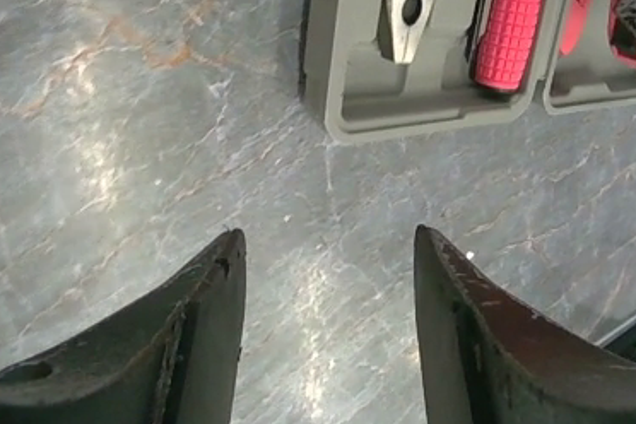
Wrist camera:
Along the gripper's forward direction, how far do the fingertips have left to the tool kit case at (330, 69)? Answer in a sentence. For the fingertips to be even with the tool kit case at (330, 69), the arm must advance 95mm.
